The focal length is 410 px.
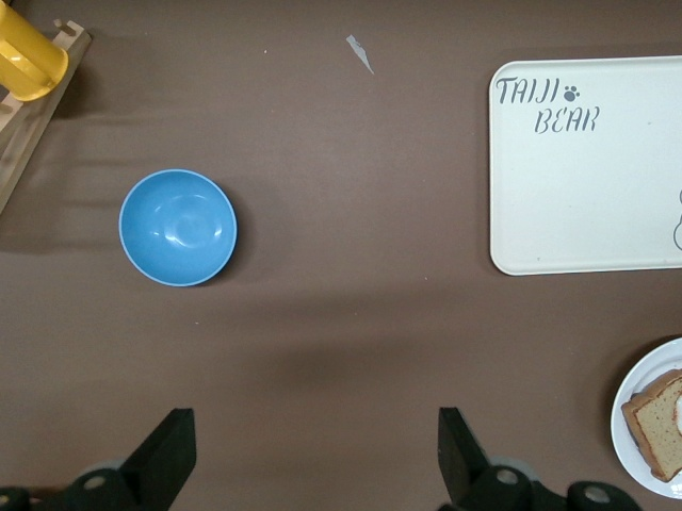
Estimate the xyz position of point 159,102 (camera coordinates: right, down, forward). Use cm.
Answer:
(-22.8, -19.4, 50.3)

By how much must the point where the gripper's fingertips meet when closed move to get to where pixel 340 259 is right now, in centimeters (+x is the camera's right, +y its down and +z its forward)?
(0.5, -6.4, 36.4)

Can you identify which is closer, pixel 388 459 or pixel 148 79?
pixel 148 79

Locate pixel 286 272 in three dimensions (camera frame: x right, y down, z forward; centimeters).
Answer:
(-7.5, 1.5, 52.8)

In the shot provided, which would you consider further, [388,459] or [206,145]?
[388,459]

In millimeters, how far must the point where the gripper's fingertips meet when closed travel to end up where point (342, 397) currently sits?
400

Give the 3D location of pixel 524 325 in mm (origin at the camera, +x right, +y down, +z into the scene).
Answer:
(238, 85, 542)

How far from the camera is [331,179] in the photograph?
0.518m

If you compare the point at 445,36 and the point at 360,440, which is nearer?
the point at 445,36

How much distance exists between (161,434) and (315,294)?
40.5cm

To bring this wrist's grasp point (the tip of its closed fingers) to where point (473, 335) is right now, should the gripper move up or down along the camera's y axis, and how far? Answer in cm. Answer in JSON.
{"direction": "down", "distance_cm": 3.7}

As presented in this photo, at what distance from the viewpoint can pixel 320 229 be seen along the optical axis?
52.3 centimetres

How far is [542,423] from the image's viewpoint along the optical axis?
21.90 inches

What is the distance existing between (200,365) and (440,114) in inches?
17.50

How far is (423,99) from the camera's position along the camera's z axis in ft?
1.674

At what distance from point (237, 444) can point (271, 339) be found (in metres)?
0.153

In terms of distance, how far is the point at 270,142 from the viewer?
20.13 inches

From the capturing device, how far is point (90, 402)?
1.772 feet

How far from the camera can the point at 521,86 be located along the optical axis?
51.0cm

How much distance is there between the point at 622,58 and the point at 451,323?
39.5 cm

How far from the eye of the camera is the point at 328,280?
0.530m

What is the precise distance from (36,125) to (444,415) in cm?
57.4

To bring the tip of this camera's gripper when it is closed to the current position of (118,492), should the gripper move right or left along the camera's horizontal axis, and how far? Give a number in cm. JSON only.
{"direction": "left", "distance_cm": 4.4}

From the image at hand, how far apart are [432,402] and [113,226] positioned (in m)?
0.472

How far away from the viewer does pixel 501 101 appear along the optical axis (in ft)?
1.677
